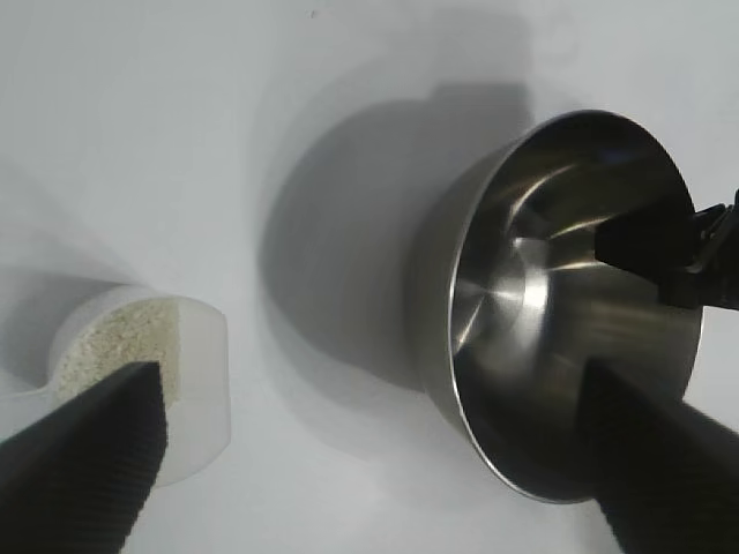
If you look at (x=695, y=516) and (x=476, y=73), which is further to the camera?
(x=476, y=73)

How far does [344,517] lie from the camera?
0.37 meters

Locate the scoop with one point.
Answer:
(191,382)

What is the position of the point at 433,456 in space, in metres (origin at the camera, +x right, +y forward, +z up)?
(0.038, 0.400, -0.130)

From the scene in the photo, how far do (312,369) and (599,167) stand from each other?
20.4cm

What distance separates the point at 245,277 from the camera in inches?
12.84

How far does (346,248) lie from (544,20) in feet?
0.74

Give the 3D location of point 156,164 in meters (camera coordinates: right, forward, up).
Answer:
(-0.109, 0.297, 0.048)

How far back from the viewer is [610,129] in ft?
1.04

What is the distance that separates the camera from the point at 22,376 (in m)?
0.27

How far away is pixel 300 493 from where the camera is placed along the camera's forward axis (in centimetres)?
35.2

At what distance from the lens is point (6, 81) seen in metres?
0.26

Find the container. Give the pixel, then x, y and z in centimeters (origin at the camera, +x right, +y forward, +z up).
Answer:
(554, 347), at (11.5, 38.5, -5.6)

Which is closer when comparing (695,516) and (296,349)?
(695,516)

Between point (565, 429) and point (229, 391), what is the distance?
19.5 cm

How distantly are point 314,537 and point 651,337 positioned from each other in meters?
0.24

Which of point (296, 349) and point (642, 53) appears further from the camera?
point (642, 53)

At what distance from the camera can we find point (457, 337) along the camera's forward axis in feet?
1.23

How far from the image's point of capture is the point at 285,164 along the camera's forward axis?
33.5 centimetres
